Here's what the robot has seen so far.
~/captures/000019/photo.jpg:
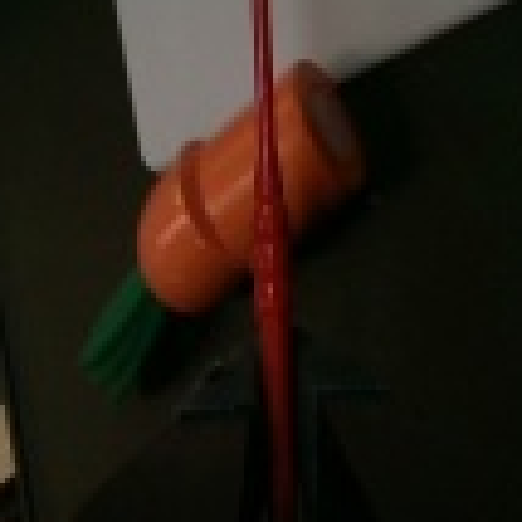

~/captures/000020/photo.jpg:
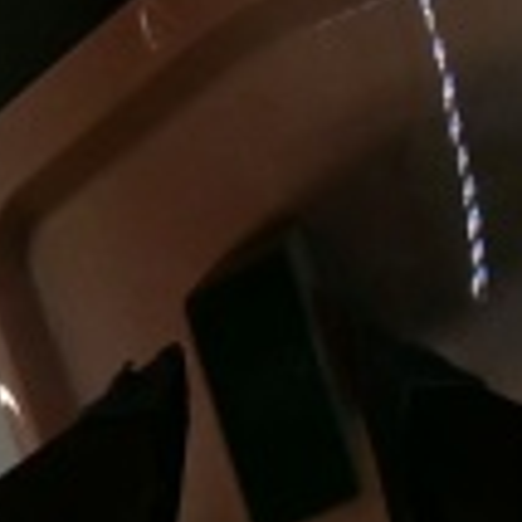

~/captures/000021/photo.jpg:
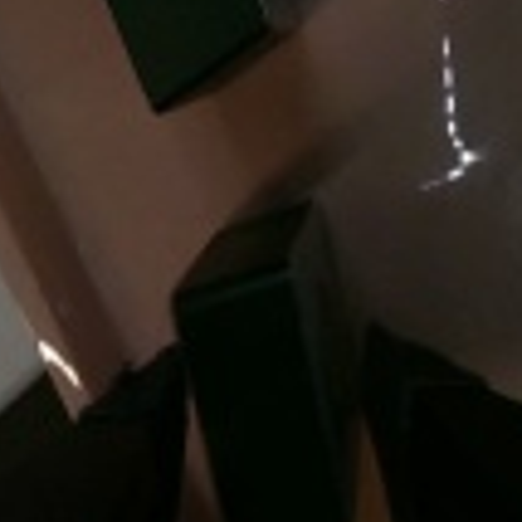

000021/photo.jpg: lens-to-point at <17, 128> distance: 0.156 meters
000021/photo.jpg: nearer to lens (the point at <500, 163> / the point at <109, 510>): The point at <109, 510>
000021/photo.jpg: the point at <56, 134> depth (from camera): 0.155 meters
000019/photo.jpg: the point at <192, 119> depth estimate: 0.273 meters
